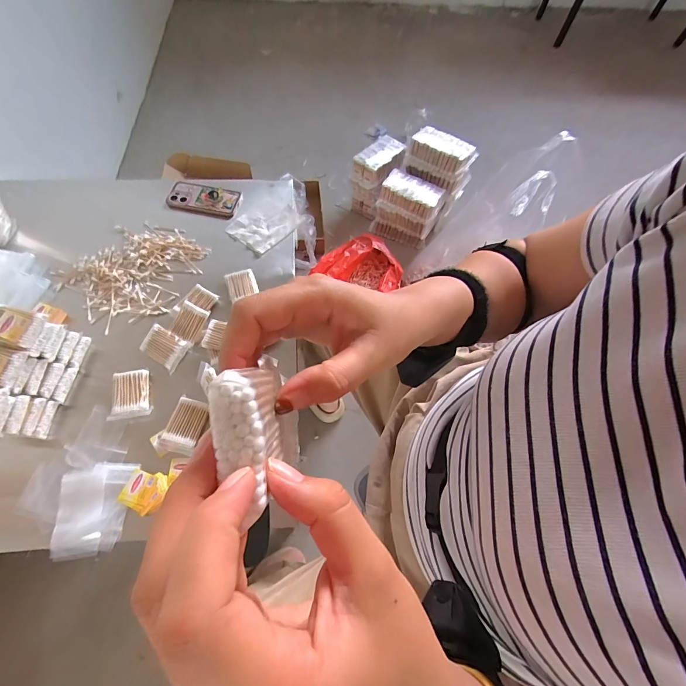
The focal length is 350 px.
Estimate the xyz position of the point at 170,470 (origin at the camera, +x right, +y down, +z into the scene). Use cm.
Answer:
(-27.9, 20.6, 56.6)

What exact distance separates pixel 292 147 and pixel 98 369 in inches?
52.27

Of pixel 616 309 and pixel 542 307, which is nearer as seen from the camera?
pixel 616 309

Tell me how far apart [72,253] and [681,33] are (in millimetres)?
2730

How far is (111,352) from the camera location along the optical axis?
2.154 ft

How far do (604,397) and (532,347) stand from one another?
52 mm

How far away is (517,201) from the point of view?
2.973 ft

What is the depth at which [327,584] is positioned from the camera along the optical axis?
130 millimetres

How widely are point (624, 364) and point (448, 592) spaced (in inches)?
7.13

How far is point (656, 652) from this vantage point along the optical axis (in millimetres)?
143

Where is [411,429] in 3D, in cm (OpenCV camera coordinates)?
(9.2, 11.8, 47.5)

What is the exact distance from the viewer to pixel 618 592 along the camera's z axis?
16.0cm

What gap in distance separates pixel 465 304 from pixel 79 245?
0.959 meters

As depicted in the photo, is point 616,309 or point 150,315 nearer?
point 616,309

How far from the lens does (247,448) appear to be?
0.130 meters

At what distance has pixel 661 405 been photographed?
0.585 feet

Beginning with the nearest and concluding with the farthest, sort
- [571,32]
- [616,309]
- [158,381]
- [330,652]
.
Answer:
[330,652], [616,309], [158,381], [571,32]

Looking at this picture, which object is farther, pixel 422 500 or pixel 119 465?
pixel 119 465

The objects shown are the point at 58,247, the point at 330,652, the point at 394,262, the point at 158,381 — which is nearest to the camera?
the point at 330,652

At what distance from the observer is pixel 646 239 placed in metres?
0.201

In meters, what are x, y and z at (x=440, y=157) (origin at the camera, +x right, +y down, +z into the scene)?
(0.322, -0.613, 1.158)

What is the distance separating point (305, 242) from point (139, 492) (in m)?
0.915

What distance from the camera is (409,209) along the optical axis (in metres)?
1.210
